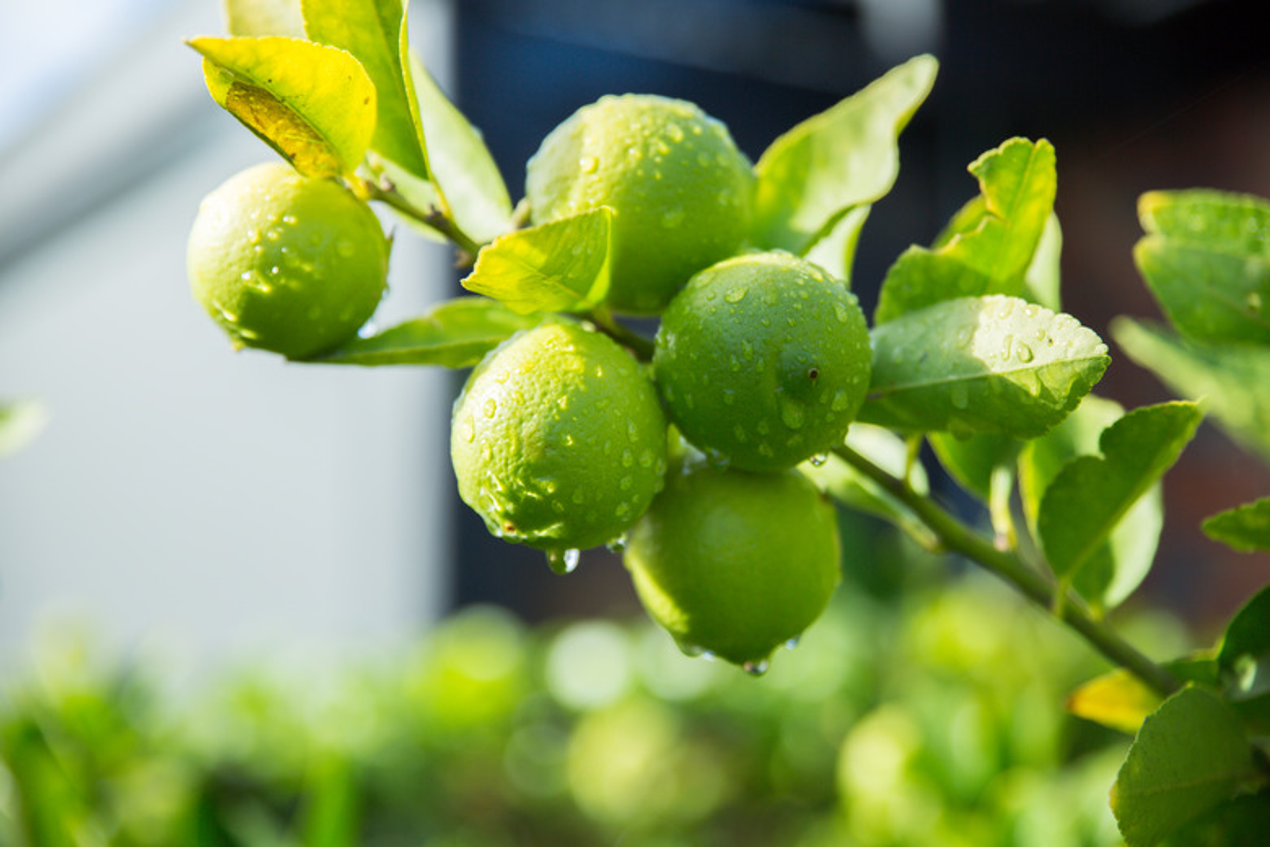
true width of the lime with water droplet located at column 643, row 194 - 5.0 cm
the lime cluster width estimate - 9.1 cm
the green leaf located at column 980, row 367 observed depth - 33.2 cm
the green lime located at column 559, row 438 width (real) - 4.5 cm
